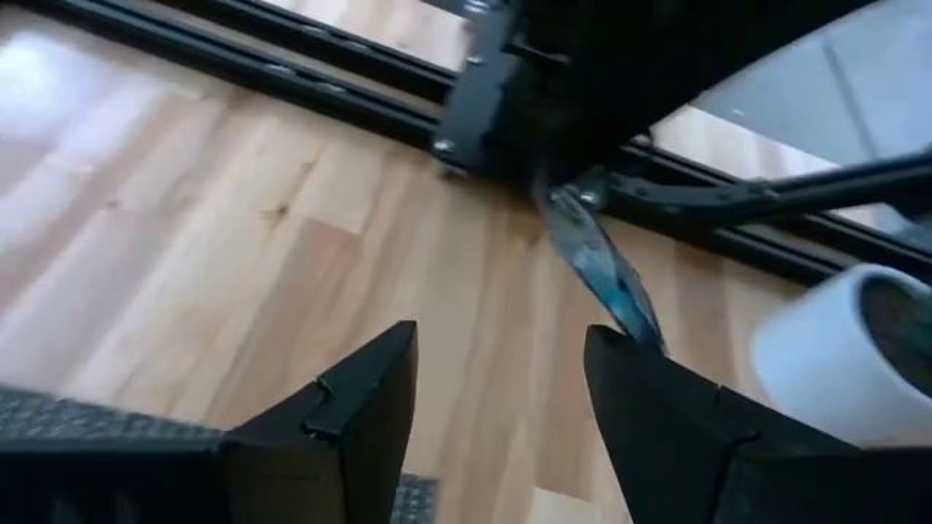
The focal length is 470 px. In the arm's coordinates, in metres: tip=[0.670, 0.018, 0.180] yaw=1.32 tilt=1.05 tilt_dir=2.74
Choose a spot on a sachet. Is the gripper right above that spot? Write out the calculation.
Sachet: pixel (597, 262)
Spot straight below the gripper: (410, 497)
Error right in the picture ≈ 0.013 m
Error up in the picture ≈ 0.013 m
Picture right, in the arm's axes = (cos(yaw), sin(yaw)) = (cos(1.32), sin(1.32)) = (0.248, 0.969)
Picture up, in the arm's axes = (-sin(yaw), cos(yaw)) = (-0.969, 0.248)
Move = error right × picture right + error up × picture up = 0.013 × (0.248, 0.969) + 0.013 × (-0.969, 0.248) = (-0.009, 0.016) m
Goal = tip + move = (0.670, 0.018) + (-0.009, 0.016) = (0.661, 0.034) m
Length of the move = √((-0.009)² + 0.016²) = 0.018 m
Lined up (within 0.02 m)? 0.018 < 0.02, so yes
